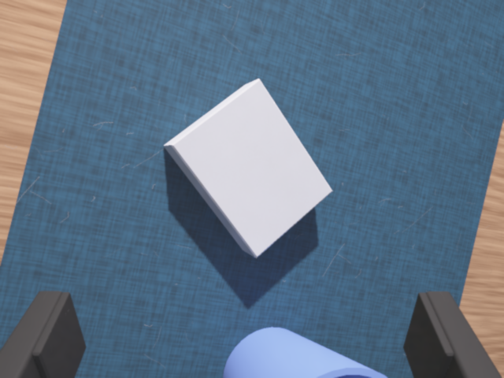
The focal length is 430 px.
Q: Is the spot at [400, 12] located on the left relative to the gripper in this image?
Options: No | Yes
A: No
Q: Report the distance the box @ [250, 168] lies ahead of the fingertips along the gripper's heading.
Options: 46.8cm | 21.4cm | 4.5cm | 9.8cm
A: 9.8cm
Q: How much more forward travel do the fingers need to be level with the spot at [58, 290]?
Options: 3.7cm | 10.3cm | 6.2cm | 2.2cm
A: 6.2cm
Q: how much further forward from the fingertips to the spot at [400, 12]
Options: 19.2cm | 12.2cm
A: 19.2cm
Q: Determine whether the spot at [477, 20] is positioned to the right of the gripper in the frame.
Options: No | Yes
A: Yes
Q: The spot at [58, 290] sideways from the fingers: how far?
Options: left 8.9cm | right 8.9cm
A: left 8.9cm
